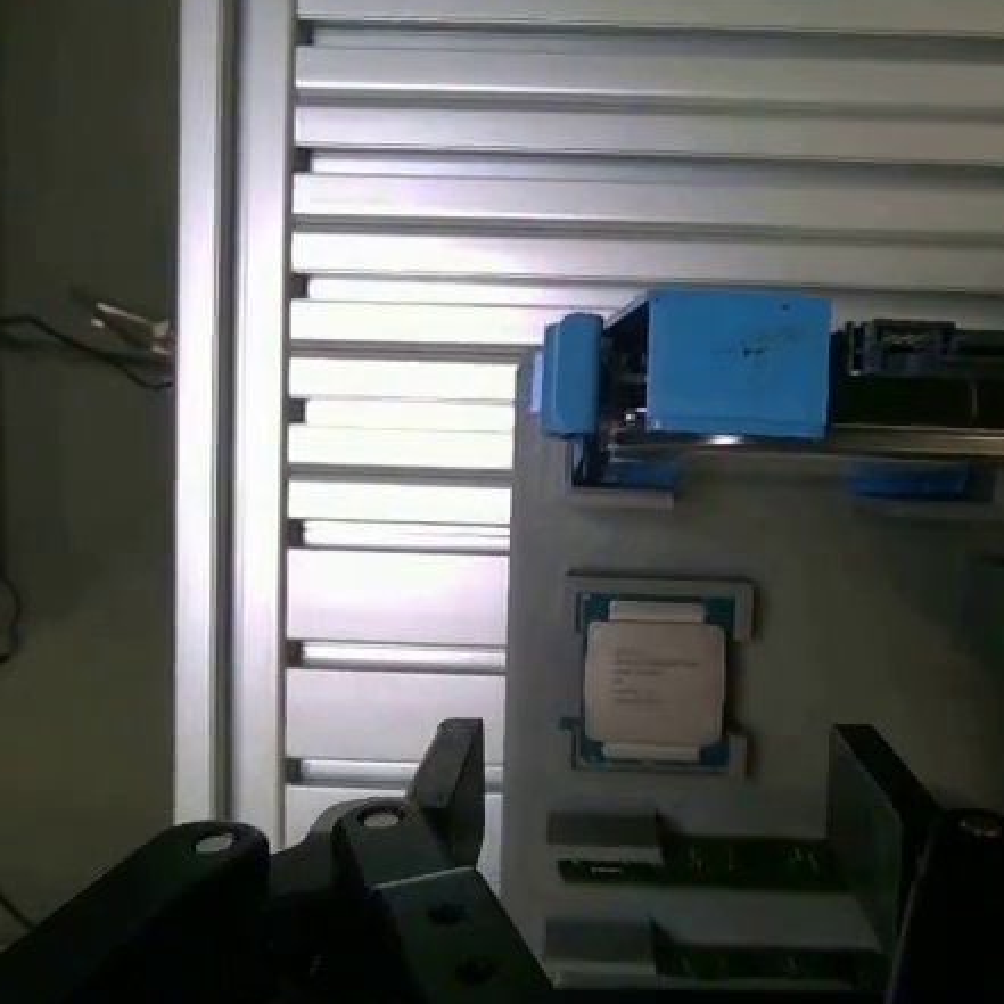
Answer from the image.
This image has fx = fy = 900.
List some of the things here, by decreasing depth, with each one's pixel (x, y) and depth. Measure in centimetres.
green circuit board: [850, 968]; 27.7 cm
green circuit board: [759, 863]; 27.5 cm
blue plastic bracket: [875, 481]; 27.3 cm
blue plastic bracket: [720, 363]; 12.8 cm
blue plastic bracket: [565, 388]; 12.3 cm

